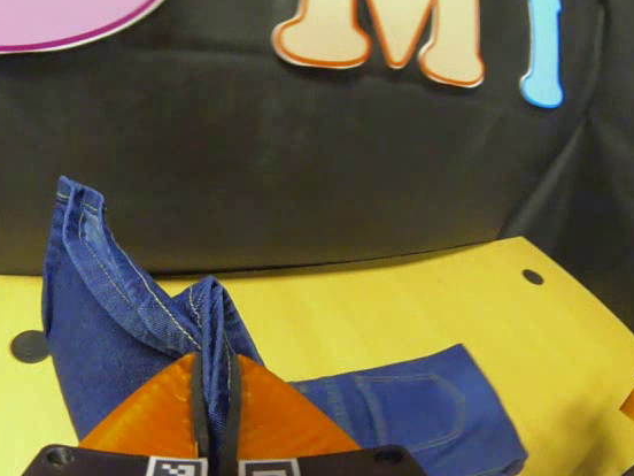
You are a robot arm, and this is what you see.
Operator: Is pixel (515, 282) or is pixel (399, 321) the farther one from the camera? Reply in plain English.
Robot: In terms of distance to the camera, between pixel (515, 282) and pixel (399, 321) the larger belongs to pixel (515, 282).
Operator: Does pixel (102, 56) appear closer to the camera than pixel (522, 270) in this picture?
Robot: Yes
Operator: Give the depth of pixel (102, 69) relative to the camera. Reply in plain English.
Robot: The estimated depth of pixel (102, 69) from the camera is 24.8cm.
Operator: Please identify which of pixel (288, 18) and pixel (176, 17) is nearest the camera. Reply in plain English.
Robot: Comparing pixel (288, 18) with pixel (176, 17), the nearer to the camera is pixel (176, 17).
Operator: Pixel (515, 282) to pixel (102, 69), how far? Reply in plain English.
Robot: Measured in 3D, the distance from pixel (515, 282) to pixel (102, 69) is 72.2cm.
